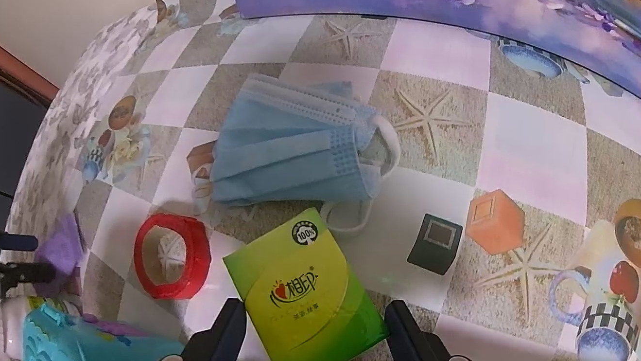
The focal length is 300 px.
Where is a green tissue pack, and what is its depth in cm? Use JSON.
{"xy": [307, 297], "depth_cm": 11.2}
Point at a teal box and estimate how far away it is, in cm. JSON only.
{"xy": [78, 350], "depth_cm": 8.9}
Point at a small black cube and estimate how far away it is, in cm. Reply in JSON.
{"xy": [433, 245], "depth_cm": 13.1}
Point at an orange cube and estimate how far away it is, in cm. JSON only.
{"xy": [494, 221], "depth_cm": 12.3}
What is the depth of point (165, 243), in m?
0.18
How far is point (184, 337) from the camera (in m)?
0.16
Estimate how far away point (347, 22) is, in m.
0.18
